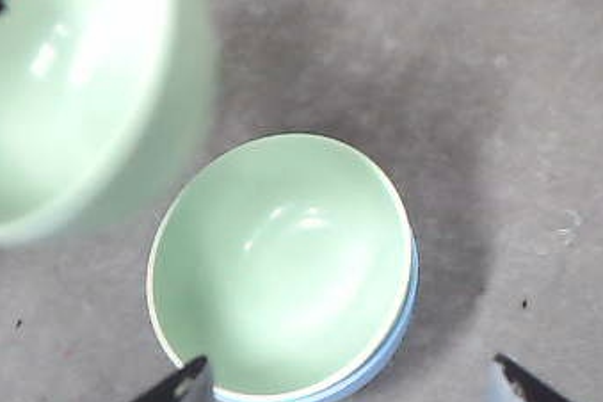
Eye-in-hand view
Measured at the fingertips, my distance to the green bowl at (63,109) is 33 cm.
